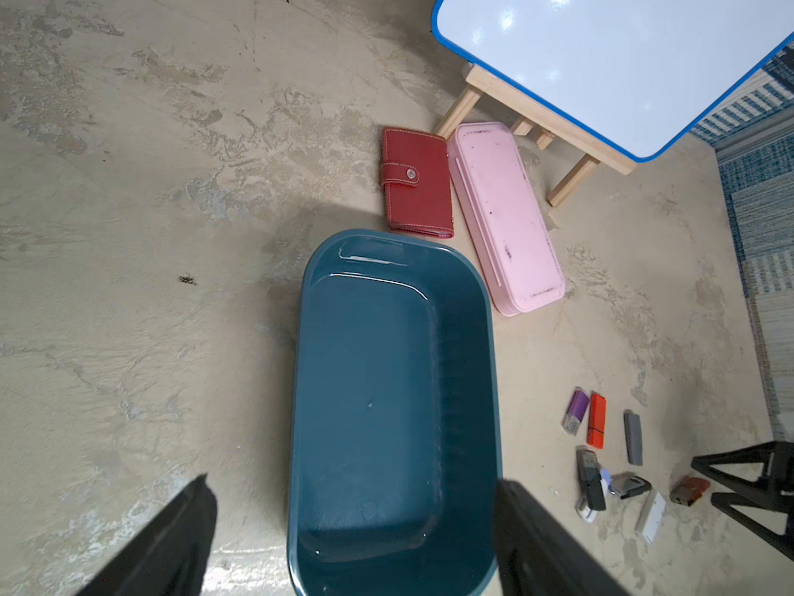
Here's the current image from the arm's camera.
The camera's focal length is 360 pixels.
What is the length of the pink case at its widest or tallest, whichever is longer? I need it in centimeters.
19.9
